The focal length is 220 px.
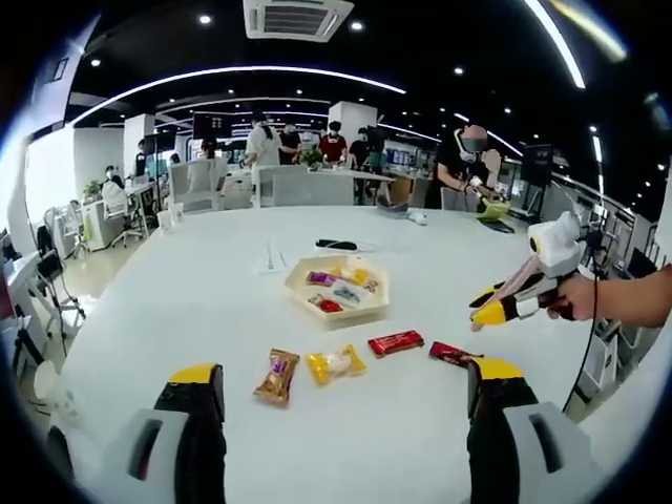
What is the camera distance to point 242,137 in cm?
505.4

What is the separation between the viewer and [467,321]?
390 millimetres

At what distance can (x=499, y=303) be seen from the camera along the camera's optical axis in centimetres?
23.7

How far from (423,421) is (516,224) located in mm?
2039

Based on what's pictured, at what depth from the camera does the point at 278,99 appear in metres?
4.43

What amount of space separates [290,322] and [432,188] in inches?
63.49

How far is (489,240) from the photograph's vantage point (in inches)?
35.85

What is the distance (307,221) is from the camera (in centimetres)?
86.3

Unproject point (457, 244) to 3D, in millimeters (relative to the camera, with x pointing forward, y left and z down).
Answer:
(806, -464, -66)

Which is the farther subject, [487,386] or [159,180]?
[159,180]

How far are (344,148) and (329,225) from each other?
3638 mm

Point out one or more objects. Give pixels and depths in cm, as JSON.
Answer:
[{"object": "white round table", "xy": [209, 306], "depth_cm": 36.3}]

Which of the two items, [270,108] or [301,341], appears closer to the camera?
[301,341]

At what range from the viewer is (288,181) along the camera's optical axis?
1.07 m

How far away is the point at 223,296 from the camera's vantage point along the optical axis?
39.6 cm

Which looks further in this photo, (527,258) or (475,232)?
(475,232)

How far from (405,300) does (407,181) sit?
181.66 inches

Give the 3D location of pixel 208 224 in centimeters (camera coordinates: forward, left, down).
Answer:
(76.5, 53.3, -14.5)
